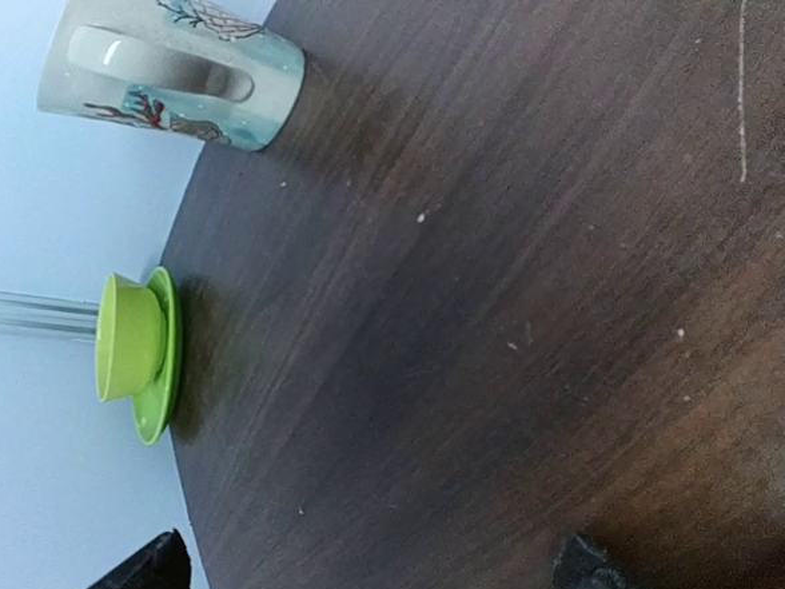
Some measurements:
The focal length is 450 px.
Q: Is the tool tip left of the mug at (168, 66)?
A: No.
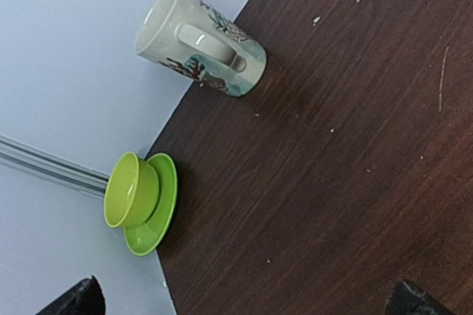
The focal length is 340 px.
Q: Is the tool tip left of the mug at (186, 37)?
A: No.
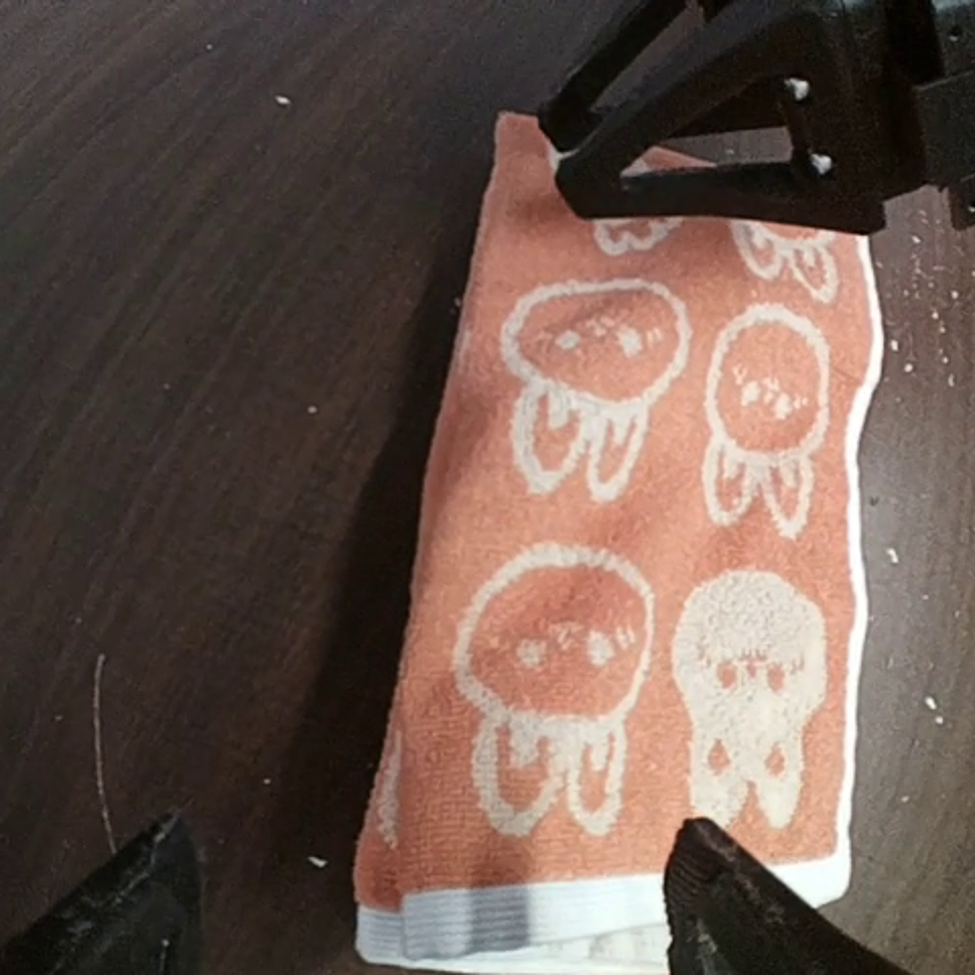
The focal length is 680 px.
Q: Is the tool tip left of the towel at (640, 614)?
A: Yes.
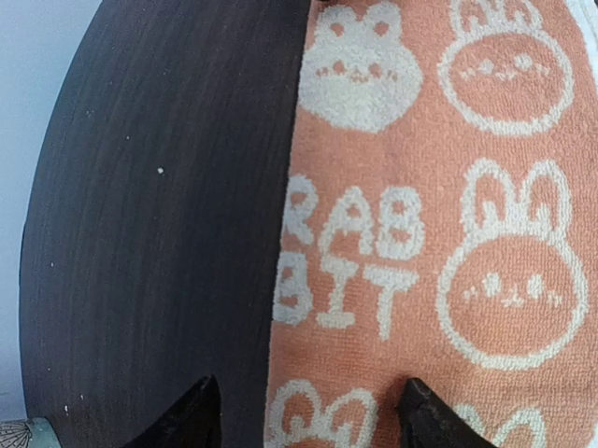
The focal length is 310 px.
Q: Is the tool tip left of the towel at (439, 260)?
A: Yes.
